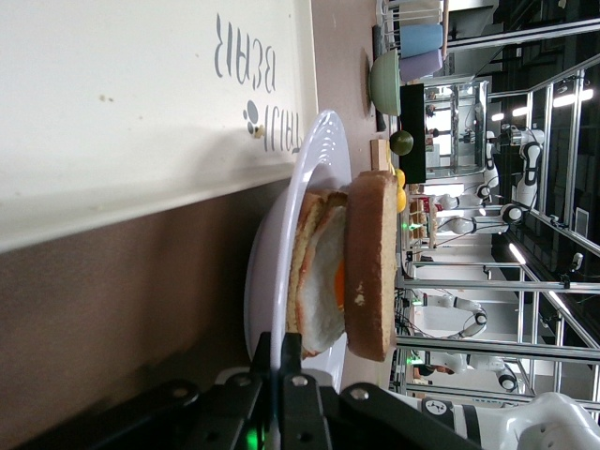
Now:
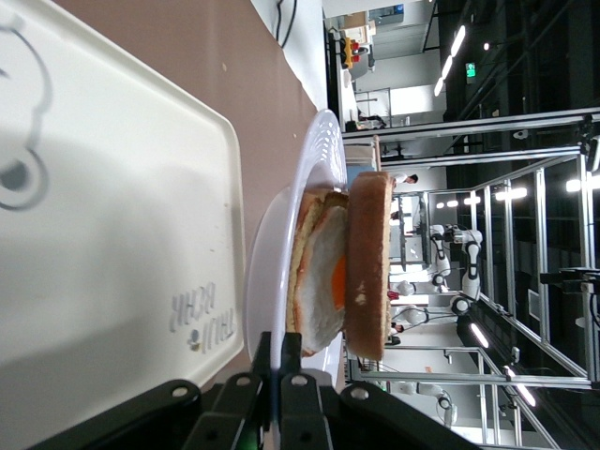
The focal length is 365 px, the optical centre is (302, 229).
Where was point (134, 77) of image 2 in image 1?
out of view
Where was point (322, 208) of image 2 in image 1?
moved
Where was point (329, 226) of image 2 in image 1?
moved
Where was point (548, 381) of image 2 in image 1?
out of view
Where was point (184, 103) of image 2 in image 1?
out of view
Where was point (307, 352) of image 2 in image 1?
moved
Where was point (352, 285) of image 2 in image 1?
moved
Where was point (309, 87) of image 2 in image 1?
out of view
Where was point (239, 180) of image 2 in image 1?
out of view
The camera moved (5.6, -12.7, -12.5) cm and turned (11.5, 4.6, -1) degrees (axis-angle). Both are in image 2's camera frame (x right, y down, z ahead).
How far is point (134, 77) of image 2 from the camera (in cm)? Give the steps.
In image 1: out of view, so can't triangulate
Depth ~ 27.1 cm
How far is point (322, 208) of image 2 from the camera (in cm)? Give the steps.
In image 1: it moved, so can't triangulate
Depth ~ 19.3 cm
